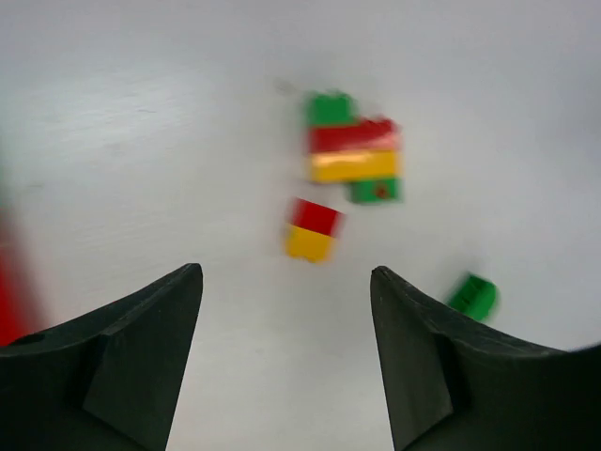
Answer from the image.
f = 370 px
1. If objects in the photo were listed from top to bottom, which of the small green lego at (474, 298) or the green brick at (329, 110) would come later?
The small green lego.
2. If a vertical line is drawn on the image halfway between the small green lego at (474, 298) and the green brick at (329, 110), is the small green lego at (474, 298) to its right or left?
Right.
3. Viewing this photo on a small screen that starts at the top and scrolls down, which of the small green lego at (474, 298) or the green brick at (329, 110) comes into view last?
The small green lego.
